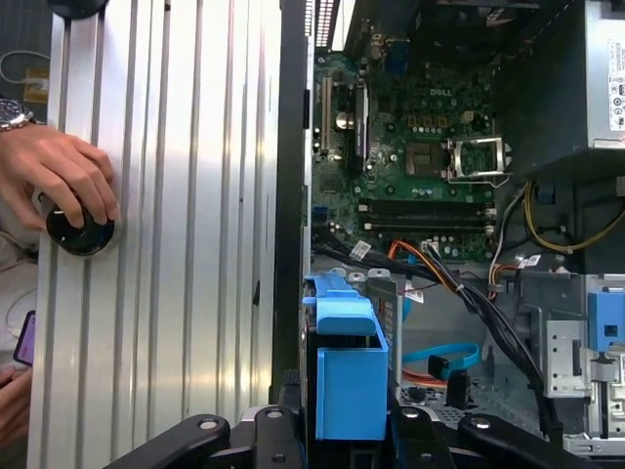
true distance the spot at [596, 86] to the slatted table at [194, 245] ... 42.6 centimeters
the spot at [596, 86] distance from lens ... 32.3 centimeters
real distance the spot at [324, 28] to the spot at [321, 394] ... 40.6 centimeters
